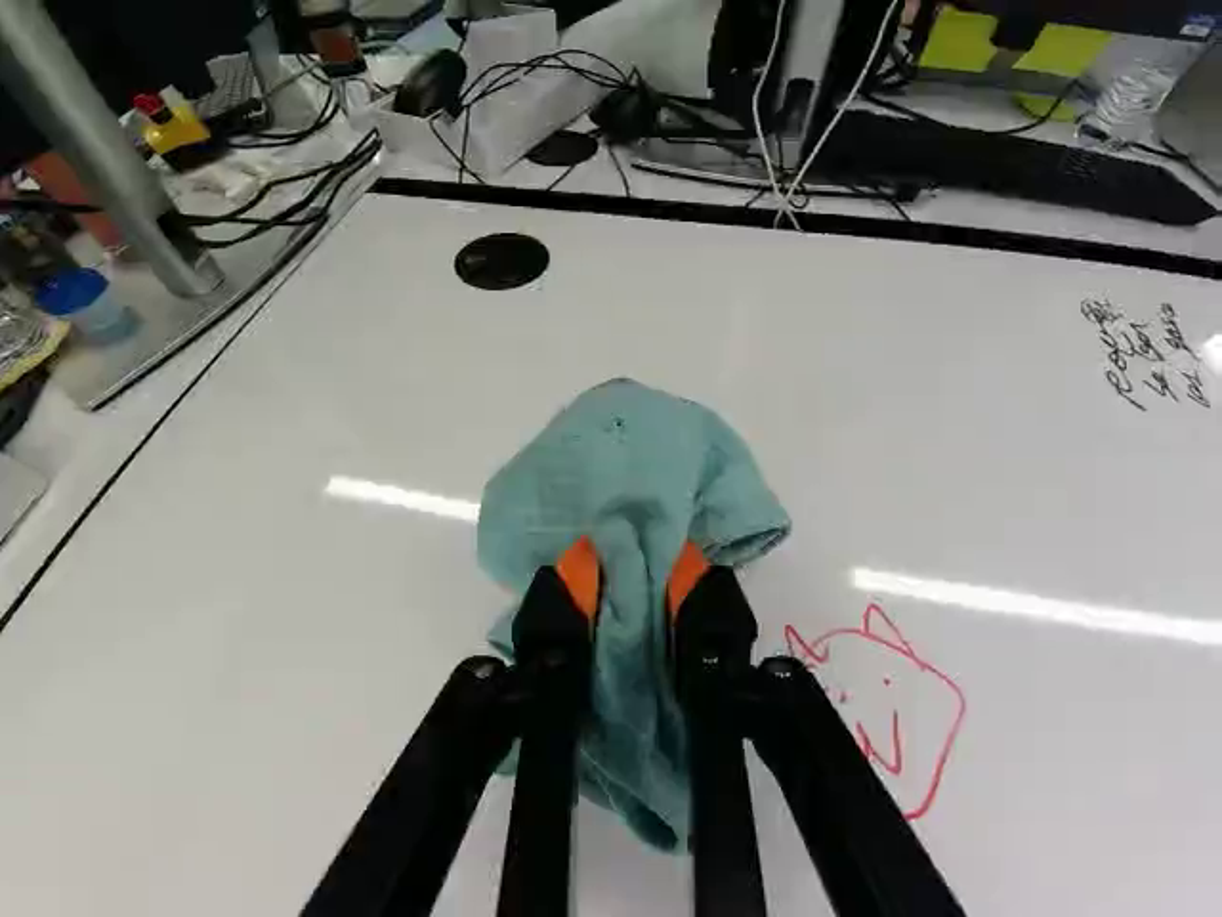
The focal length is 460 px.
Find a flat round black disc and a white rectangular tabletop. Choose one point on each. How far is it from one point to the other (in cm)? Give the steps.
Flat round black disc: pixel (505, 260), depth ~ 42.6 cm
White rectangular tabletop: pixel (289, 631), depth ~ 24.7 cm
Gap in the image plane ~ 29.5 cm
Depth gap = 42.6 - 24.7 = 17.9 cm
Distance = sqrt(gap in the image plane**2 + depth gap**2) = sqrt(29.5**2 + 17.9**2) = 34.5 cm
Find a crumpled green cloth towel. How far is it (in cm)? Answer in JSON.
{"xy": [623, 449], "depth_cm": 15.1}
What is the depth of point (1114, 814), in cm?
20.2
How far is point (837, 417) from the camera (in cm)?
33.0
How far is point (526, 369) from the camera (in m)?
0.354
